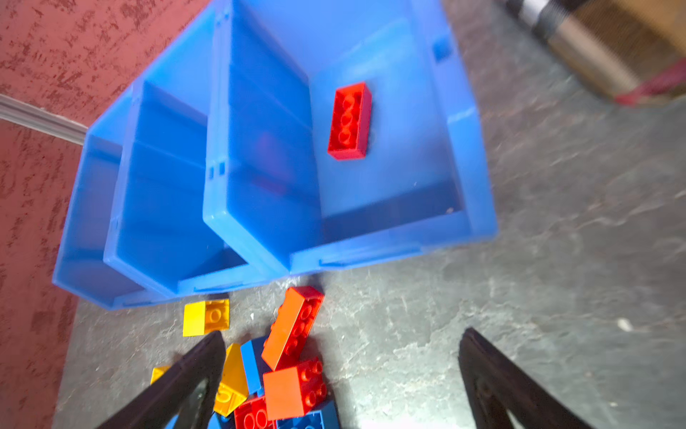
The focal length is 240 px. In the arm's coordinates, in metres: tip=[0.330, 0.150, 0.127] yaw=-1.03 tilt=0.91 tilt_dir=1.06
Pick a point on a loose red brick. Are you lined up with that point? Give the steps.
Loose red brick: at (295, 326)
Where the gripper would land, going straight down: (414, 314)
Offset right in the image ~ -0.099 m
Offset up in the image ~ -0.012 m
Image right, in the arm's axes = (cos(yaw), sin(yaw)) = (cos(-1.03), sin(-1.03)) = (0.515, -0.857)
Image up, in the arm's axes = (-sin(yaw), cos(yaw)) = (0.857, 0.515)
Move = offset right * image right + offset up * image up = -0.099 * (0.515, -0.857) + (-0.012) * (0.857, 0.515) = (-0.061, 0.079) m
Goal = tip + move = (0.330, 0.150) + (-0.061, 0.079) = (0.269, 0.229) m
Length of the move = sqrt((-0.061)**2 + 0.079**2) = 0.100 m
Lined up (within 0.02 m)? 0.100 >= 0.02, so no
